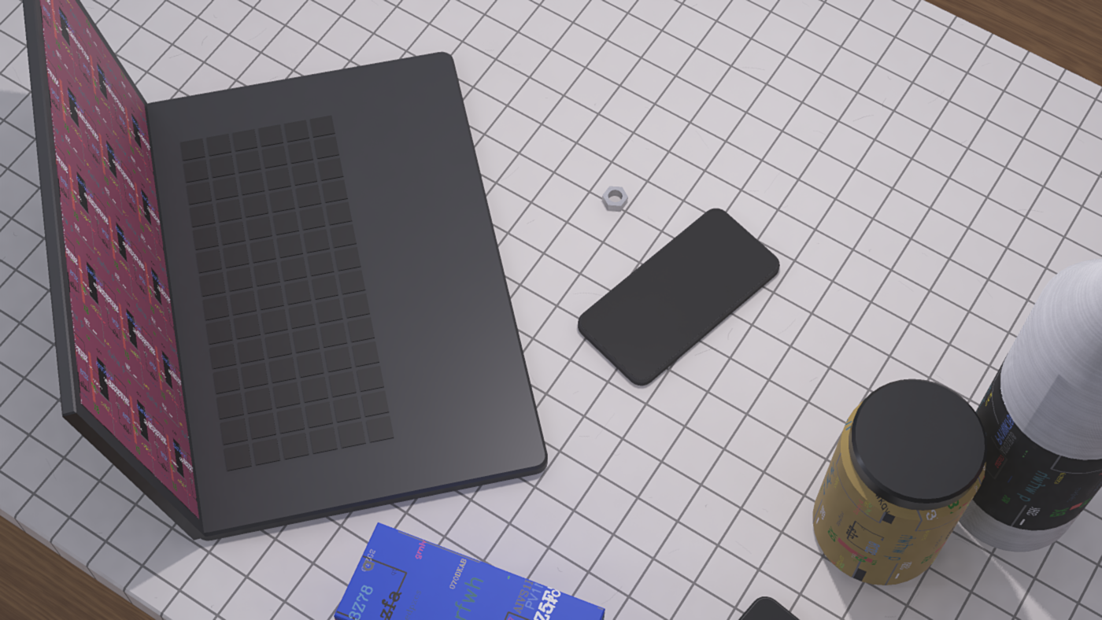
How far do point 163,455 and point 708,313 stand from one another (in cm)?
38.2

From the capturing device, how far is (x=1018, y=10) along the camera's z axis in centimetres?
216.3

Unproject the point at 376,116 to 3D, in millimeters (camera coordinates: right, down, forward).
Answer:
(-128, -142, 1245)

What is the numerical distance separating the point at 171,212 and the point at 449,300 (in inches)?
8.31

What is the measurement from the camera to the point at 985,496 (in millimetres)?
1059

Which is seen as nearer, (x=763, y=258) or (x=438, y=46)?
(x=763, y=258)

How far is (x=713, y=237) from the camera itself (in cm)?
120.3

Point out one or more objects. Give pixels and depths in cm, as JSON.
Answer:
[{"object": "nut", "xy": [617, 193], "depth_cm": 122.4}, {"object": "phone", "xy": [678, 296], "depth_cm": 118.0}]

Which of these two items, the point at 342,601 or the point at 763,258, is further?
the point at 763,258

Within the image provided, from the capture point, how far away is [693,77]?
1.277 metres

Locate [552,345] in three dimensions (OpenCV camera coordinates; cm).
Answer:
(0.1, 2.5, 117.1)

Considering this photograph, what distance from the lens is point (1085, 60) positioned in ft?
6.981

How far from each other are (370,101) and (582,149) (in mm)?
161

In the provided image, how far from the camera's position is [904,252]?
47.53 inches

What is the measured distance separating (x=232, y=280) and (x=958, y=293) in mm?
508

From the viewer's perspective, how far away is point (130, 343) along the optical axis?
1039mm

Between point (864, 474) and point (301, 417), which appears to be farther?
point (301, 417)

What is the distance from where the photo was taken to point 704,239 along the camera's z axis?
1.202 meters
